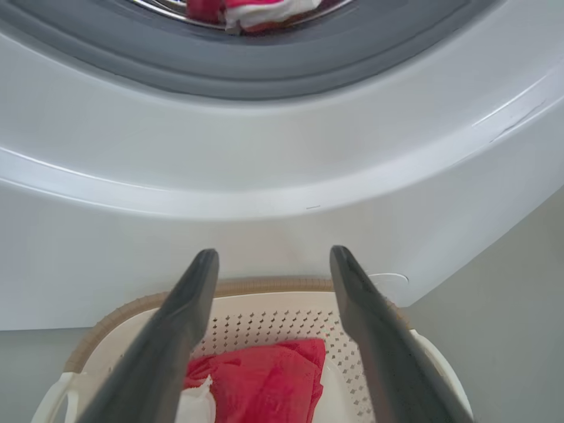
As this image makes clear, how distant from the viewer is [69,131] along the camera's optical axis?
16.4 centimetres

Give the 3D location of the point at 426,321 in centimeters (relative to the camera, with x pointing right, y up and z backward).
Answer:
(23.4, -17.8, -44.3)

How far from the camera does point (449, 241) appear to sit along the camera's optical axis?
0.302m

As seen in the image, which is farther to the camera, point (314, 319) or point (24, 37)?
point (314, 319)

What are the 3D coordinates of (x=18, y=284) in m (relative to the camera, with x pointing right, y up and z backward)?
(-0.232, -0.064, -0.240)

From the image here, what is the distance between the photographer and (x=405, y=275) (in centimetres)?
35.5

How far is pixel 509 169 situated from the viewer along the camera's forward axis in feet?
0.733

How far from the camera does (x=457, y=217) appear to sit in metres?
0.266

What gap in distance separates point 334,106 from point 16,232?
23.3 cm

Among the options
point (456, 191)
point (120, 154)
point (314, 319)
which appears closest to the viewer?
point (120, 154)

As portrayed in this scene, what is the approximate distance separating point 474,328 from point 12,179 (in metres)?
0.598

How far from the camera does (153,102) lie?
6.35 inches

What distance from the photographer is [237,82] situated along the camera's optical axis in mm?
161

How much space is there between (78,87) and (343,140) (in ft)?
0.522

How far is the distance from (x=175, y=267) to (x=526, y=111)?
11.45 inches

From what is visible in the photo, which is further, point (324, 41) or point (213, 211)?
point (213, 211)

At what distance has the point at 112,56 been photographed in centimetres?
14.3

